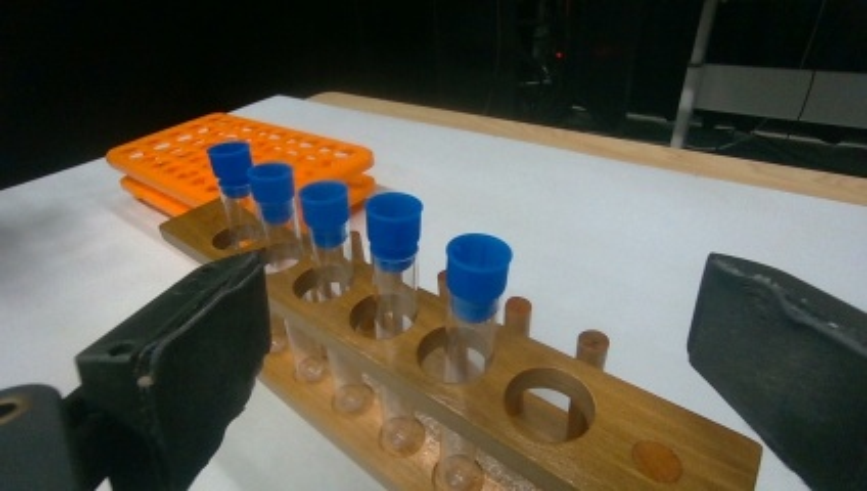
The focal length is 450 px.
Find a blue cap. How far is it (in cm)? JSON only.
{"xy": [477, 250], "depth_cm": 11.8}
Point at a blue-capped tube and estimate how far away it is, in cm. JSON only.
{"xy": [393, 209], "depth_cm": 13.0}
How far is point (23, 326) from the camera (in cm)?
29.1
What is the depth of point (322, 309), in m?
0.152
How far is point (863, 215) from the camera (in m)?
0.311
